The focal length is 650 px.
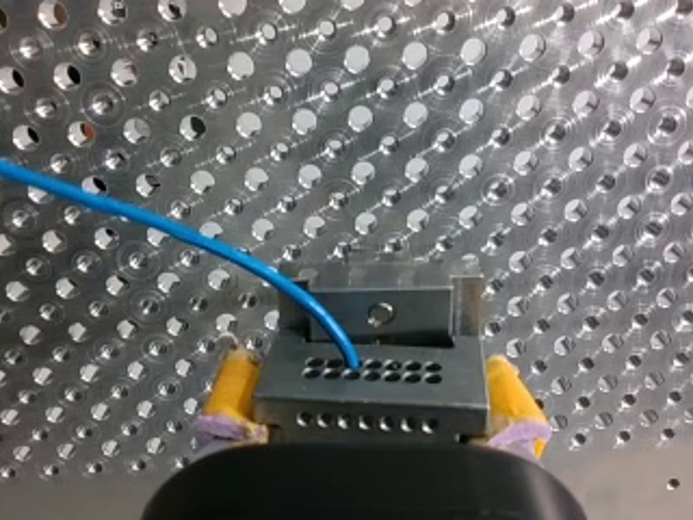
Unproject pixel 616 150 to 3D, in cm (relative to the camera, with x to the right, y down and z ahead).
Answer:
(10.1, -4.1, 24.4)

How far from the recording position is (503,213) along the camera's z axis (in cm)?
25.4

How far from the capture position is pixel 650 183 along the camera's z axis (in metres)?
0.25

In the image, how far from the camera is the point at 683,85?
0.23m

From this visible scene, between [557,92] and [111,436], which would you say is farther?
[111,436]

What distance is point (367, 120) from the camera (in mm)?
238

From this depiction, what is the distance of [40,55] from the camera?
228 millimetres

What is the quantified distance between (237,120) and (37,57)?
6.9cm

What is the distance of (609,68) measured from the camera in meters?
0.23

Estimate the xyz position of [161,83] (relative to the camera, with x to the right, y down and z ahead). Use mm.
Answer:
(-65, -62, 232)

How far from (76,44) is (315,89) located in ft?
0.27

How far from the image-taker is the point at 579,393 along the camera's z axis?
0.29 m

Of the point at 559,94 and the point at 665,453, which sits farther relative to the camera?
the point at 665,453

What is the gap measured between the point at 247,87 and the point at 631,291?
173 mm

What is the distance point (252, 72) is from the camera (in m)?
0.23

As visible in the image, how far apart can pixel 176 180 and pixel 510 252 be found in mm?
133

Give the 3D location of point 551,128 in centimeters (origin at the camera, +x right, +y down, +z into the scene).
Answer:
(7.5, -4.8, 24.0)

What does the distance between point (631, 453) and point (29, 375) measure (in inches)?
10.76

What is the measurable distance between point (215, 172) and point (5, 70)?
78 millimetres

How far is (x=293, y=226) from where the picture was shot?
0.26 metres
